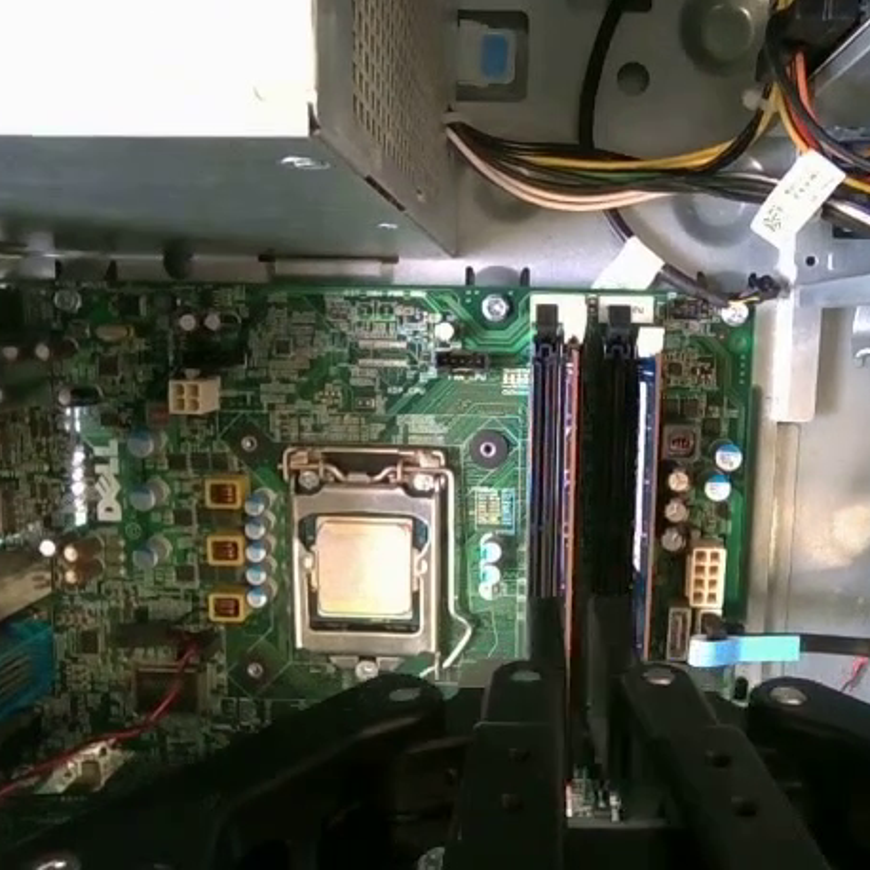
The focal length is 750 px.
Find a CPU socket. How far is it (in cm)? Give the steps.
Position in the image: (373, 510)
Opposite edges: (369, 449), (369, 656)
Size in the image = 656 - 449 = 207 px
Real size: about 6.6 cm
Depth = focal length * real size / size in the image = 750 * 6.6 / 207 = 23.9 cm
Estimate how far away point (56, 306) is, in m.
0.230
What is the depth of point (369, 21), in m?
0.110
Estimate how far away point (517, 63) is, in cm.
22.8
